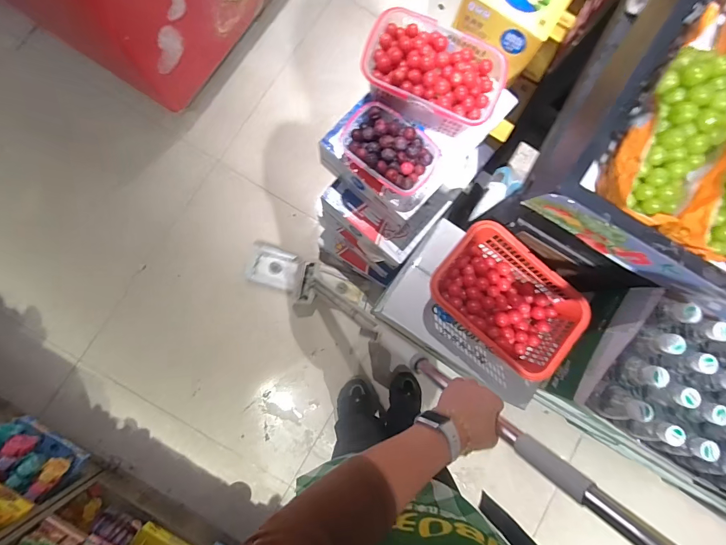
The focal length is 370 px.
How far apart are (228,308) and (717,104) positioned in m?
1.266

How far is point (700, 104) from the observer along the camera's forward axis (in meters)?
0.488

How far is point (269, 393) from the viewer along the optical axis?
48.17 inches

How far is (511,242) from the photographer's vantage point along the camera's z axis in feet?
2.420

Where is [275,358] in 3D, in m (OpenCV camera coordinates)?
(-0.304, 0.300, 1.282)

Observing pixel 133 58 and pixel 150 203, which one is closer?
pixel 133 58

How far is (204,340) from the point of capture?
1.244 meters

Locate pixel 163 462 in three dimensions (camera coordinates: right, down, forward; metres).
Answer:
(-0.635, 0.603, 1.166)

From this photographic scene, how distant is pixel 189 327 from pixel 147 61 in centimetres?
79.1

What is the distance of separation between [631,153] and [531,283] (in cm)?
33.4

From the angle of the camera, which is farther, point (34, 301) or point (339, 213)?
point (34, 301)

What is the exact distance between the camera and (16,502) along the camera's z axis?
33.60 inches

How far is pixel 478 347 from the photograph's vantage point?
82.0cm

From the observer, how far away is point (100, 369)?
1.173 meters

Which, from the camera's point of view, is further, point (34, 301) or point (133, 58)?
point (34, 301)

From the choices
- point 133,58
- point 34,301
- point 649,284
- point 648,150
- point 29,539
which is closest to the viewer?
point 648,150

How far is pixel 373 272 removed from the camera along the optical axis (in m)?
1.171

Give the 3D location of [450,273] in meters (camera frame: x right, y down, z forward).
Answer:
(0.186, 0.002, 0.779)

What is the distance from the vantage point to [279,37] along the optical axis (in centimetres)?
128.8

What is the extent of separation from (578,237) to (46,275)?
5.058 feet

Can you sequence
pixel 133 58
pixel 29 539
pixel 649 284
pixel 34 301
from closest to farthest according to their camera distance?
pixel 649 284, pixel 29 539, pixel 133 58, pixel 34 301

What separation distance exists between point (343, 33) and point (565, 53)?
710 mm

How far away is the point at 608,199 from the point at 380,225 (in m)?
0.500
